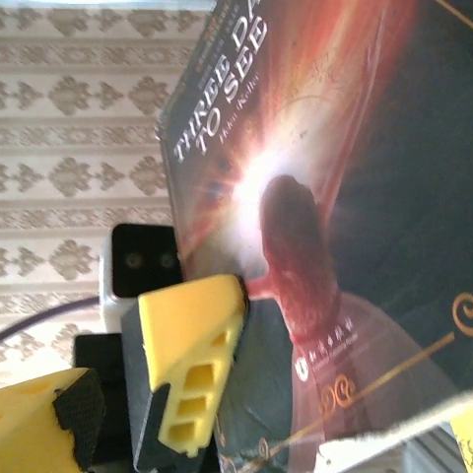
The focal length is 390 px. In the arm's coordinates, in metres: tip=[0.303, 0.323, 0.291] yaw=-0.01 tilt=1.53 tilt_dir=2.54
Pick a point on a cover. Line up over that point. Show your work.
Cover: pixel (373, 157)
Where the gripper would land: (292, 382)
Error right in the picture: about 0.023 m
Error up in the picture: about 0.049 m
Picture right, in the arm's axes = (cos(yaw), sin(yaw)) = (cos(-0.01), sin(-0.01)) = (1.000, -0.010)
Picture up, in the arm's axes = (-sin(yaw), cos(yaw)) = (0.010, 1.000)
Move = error right * picture right + error up * picture up = 0.023 * (1.000, -0.010) + 0.049 * (0.010, 1.000) = (0.023, 0.049) m
Goal = tip + move = (0.303, 0.323) + (0.023, 0.049) = (0.326, 0.372) m
Length of the move = sqrt(0.023^2 + 0.049^2) = 0.054 m
Lined up already (within 0.02 m)? 0.054 >= 0.02, so no
